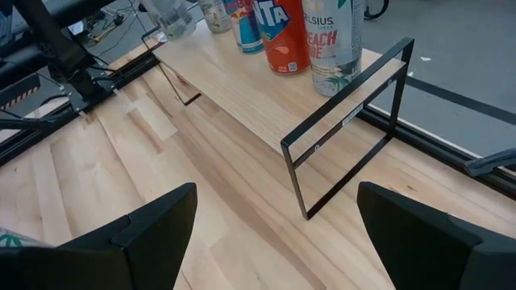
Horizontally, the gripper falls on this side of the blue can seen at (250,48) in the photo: right
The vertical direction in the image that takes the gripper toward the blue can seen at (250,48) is up.
